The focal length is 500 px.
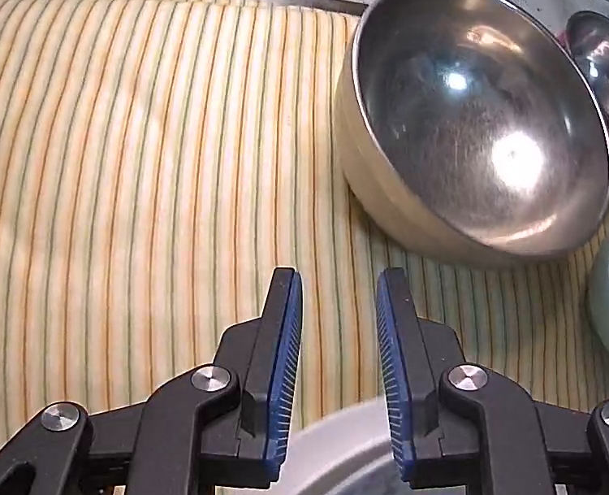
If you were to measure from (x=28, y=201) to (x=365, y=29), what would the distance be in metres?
0.17

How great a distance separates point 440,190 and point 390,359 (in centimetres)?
15.1

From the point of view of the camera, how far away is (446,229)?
17.4cm

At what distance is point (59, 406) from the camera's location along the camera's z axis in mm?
77

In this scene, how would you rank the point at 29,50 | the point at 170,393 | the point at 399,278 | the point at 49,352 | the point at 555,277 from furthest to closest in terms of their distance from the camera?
the point at 555,277 > the point at 29,50 > the point at 49,352 > the point at 399,278 > the point at 170,393

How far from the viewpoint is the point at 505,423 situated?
7.0 cm

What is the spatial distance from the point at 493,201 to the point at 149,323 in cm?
16.9

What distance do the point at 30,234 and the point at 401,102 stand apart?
0.18 metres

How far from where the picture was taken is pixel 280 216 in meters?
0.23

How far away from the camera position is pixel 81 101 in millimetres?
220

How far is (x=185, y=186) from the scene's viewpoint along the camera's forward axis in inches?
8.85

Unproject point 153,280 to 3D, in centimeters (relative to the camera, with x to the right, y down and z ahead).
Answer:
(-6.5, 1.6, 21.0)

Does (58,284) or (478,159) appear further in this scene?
(478,159)

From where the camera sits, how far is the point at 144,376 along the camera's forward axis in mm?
199

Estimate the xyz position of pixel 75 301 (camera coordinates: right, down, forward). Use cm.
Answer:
(-9.7, 2.6, 19.8)

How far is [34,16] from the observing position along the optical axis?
0.725ft

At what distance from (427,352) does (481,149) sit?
182 millimetres

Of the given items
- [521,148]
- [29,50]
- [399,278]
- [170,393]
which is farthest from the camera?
[521,148]

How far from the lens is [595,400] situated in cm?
26.1

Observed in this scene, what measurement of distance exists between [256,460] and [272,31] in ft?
0.79

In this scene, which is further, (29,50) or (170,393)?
(29,50)

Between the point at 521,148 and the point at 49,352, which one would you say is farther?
the point at 521,148

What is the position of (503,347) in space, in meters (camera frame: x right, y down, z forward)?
(0.104, 0.057, 0.250)
